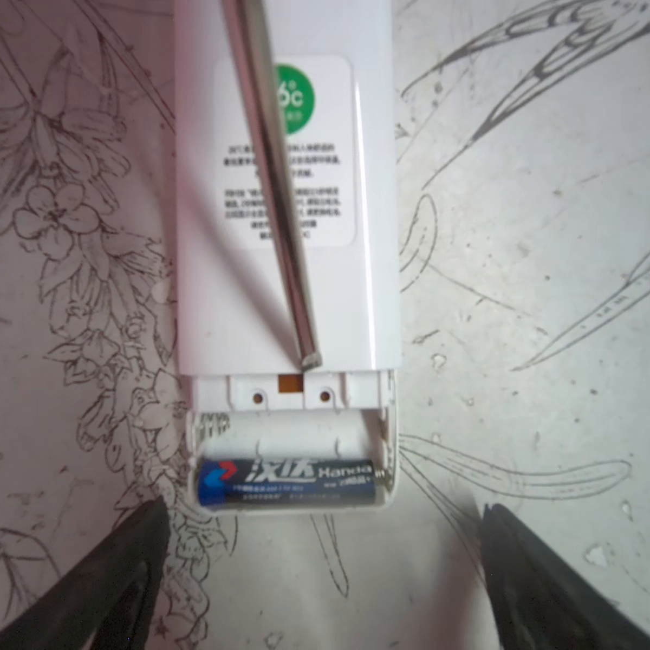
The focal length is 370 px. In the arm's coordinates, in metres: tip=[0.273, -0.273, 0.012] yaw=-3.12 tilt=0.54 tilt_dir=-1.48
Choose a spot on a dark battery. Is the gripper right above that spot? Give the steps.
Dark battery: pixel (290, 481)
Spot straight below the gripper: (320, 520)
Offset right in the picture ≈ -0.007 m
Offset up in the picture ≈ 0.013 m
Picture right, in the arm's axes = (cos(yaw), sin(yaw)) = (cos(-3.12), sin(-3.12)) = (-1.000, -0.022)
Picture up, in the arm's axes = (-sin(yaw), cos(yaw)) = (0.022, -1.000)
Move = offset right * picture right + offset up * picture up = -0.007 * (-1.000, -0.022) + 0.013 * (0.022, -1.000) = (0.007, -0.013) m
Goal = tip + move = (0.273, -0.273) + (0.007, -0.013) = (0.280, -0.286) m
Distance to move = sqrt(0.007^2 + (-0.013)^2) = 0.015 m
Lined up (within 0.02 m)? 0.015 < 0.02, so yes
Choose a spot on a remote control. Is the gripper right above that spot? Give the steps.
Remote control: pixel (228, 309)
Spot straight below the gripper: (320, 520)
Offset right in the picture ≈ -0.020 m
Offset up in the picture ≈ 0.051 m
Picture right, in the arm's axes = (cos(yaw), sin(yaw)) = (cos(-3.12), sin(-3.12)) = (-1.000, -0.022)
Picture up, in the arm's axes = (-sin(yaw), cos(yaw)) = (0.022, -1.000)
Move = offset right * picture right + offset up * picture up = -0.020 * (-1.000, -0.022) + 0.051 * (0.022, -1.000) = (0.021, -0.051) m
Goal = tip + move = (0.273, -0.273) + (0.021, -0.051) = (0.294, -0.324) m
Distance to move = sqrt(0.021^2 + (-0.051)^2) = 0.055 m
Lined up (within 0.02 m)? 0.055 >= 0.02, so no
